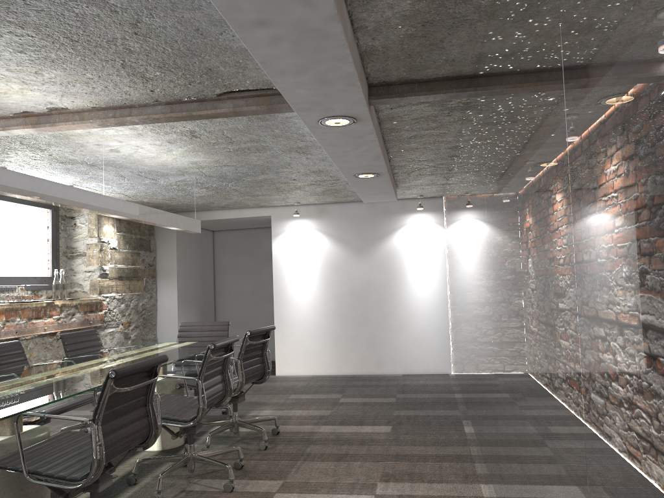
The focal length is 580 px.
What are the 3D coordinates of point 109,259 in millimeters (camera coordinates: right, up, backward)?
(-2494, -120, -6439)

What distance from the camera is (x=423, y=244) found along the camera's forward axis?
7.06 metres

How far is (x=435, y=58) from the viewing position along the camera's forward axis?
2.61 metres

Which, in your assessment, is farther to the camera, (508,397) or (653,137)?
(508,397)

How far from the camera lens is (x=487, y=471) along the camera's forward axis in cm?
310

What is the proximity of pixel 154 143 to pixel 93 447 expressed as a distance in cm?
233

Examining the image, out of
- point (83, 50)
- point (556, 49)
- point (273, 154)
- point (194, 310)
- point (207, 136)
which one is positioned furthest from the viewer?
point (194, 310)

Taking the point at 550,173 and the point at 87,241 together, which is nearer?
the point at 550,173

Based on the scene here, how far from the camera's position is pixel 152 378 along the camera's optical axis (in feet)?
8.85

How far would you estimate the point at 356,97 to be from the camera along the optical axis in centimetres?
271

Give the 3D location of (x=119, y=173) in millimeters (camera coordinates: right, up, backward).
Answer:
(-1826, 650, -4946)

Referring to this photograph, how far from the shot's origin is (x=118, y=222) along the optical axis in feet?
21.9

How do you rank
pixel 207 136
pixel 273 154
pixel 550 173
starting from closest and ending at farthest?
pixel 550 173 → pixel 207 136 → pixel 273 154

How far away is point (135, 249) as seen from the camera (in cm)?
702

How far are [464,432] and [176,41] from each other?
336 cm

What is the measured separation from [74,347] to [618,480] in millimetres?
4204

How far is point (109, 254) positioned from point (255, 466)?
370 centimetres

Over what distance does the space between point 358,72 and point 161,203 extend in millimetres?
4852

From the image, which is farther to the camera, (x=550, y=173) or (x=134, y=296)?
(x=134, y=296)

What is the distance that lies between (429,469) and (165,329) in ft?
16.1

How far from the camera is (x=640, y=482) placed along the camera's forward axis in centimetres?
84

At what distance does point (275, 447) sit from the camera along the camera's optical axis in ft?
13.3

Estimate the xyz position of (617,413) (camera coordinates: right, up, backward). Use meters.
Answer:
(0.46, -0.26, -0.92)
